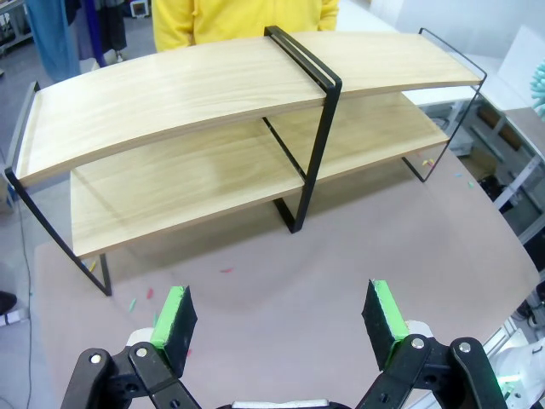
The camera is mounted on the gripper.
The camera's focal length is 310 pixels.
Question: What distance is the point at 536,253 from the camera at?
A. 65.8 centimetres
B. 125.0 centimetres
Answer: B. 125.0 centimetres

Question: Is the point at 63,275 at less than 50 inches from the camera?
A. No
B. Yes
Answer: B. Yes

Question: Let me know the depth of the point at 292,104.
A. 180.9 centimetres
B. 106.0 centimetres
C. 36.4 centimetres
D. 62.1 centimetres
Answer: C. 36.4 centimetres

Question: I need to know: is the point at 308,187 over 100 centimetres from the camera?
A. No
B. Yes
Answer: A. No

